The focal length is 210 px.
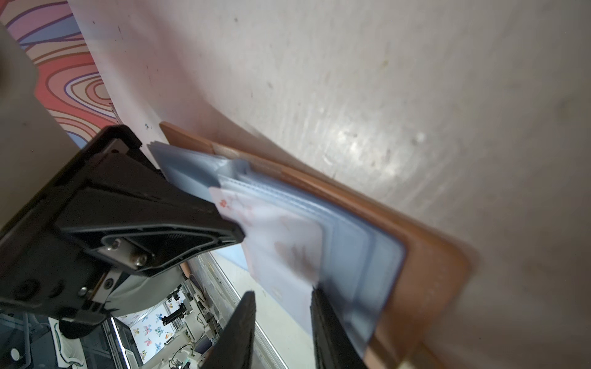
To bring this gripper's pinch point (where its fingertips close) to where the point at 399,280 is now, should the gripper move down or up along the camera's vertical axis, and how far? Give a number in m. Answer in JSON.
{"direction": "up", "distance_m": 0.023}

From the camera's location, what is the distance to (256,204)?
97 millimetres

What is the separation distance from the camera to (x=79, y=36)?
436 millimetres

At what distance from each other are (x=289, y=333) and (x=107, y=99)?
0.657 m

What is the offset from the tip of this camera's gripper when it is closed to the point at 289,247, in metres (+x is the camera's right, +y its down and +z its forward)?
(0.001, -0.022, 0.004)

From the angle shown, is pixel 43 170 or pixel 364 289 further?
pixel 43 170

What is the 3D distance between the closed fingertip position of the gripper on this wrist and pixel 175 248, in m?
0.080

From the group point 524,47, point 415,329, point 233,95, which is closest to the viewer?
point 524,47

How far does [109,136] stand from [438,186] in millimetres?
180

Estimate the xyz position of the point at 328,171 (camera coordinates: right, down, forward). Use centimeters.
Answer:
(1.4, -0.4, 6.8)

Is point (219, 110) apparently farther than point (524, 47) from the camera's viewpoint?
Yes

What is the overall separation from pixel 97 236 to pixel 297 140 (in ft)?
0.400

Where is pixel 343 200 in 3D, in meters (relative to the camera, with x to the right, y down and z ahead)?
(0.019, 0.005, 0.067)

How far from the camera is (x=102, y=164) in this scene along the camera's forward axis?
11.4 cm

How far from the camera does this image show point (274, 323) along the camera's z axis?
7.78 inches

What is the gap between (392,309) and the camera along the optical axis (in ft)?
0.232

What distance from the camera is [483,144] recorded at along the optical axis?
0.039m

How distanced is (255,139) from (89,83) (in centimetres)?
63.2

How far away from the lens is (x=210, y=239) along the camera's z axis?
121 mm

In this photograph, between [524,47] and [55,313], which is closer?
[524,47]

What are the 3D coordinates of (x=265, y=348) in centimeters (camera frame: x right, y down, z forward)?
(-2.7, 19.9, 26.9)

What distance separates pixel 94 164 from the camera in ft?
0.377

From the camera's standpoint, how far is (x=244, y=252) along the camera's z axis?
137mm

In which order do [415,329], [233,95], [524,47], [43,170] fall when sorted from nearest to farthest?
[524,47] → [415,329] → [233,95] → [43,170]

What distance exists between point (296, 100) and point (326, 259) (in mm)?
57

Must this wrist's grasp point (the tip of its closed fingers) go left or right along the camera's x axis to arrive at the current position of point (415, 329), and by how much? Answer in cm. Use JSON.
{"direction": "right", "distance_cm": 4.2}

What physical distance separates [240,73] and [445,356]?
0.373 ft
